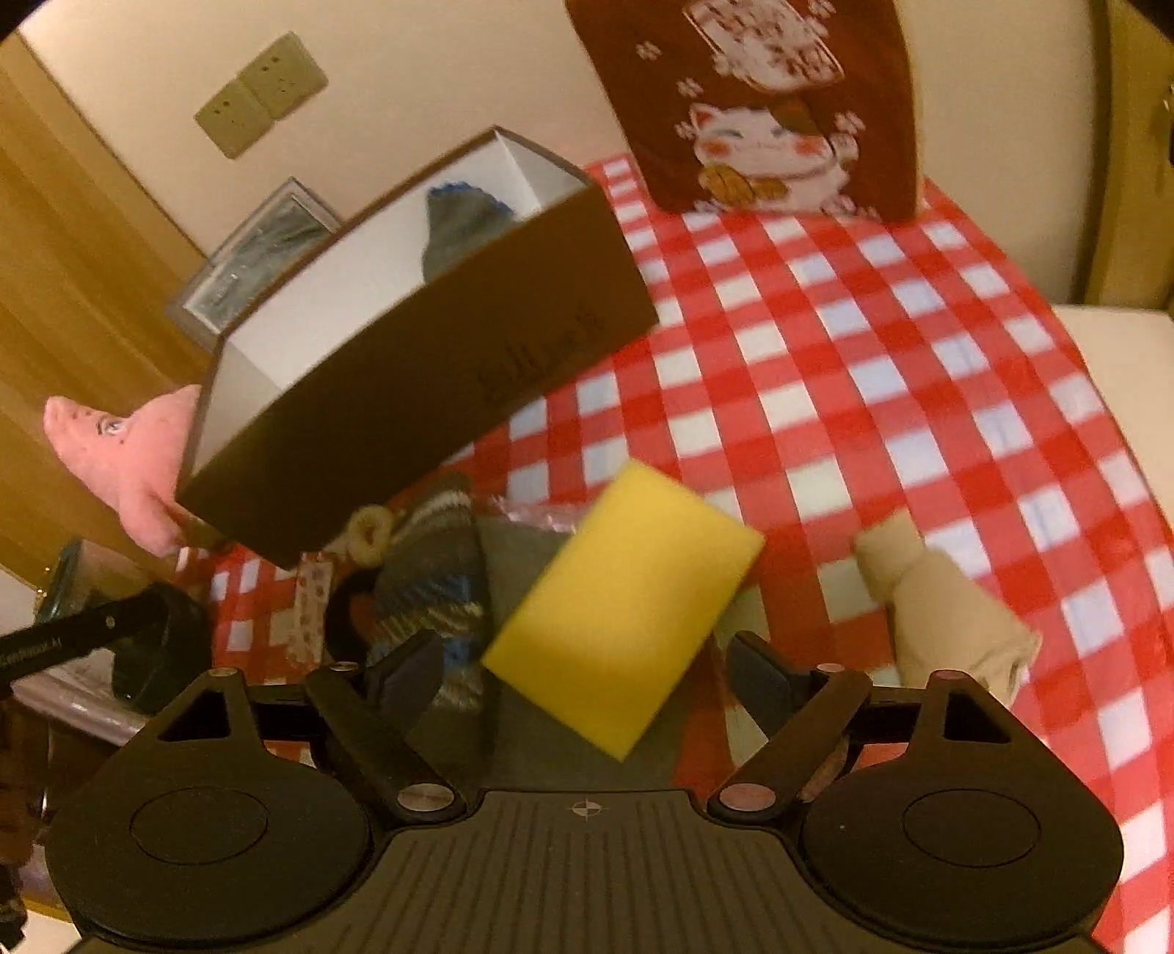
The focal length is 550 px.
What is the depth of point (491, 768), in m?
0.24
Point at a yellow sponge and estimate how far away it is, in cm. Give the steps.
Location: (617, 617)
Edge pixels: (550, 713), (699, 497)
Size in pixels = sqrt((699 - 550)^2 + (713 - 497)^2) = 262 px
Physical size ≈ 10.8 cm
Depth = focal length * physical size / size in pixels = 550 * 10.8 / 262 = 22.7 cm
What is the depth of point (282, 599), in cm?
38.3
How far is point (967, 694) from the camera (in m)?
0.07
